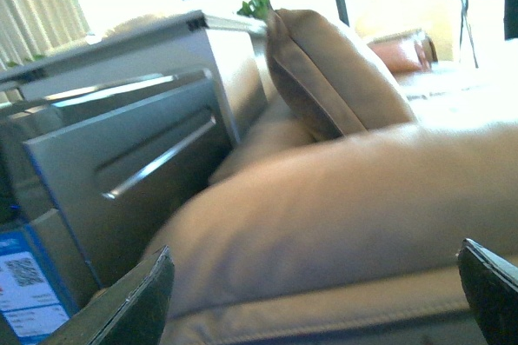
> Sideways, where's the beige cushion @ column 348, row 195 compared to the fingertips? [mm]
46 mm right, more or less.
> Along the approach axis, how far is the beige cushion @ column 348, row 195 ahead of the jaws? [mm]
About 152 mm along the axis.
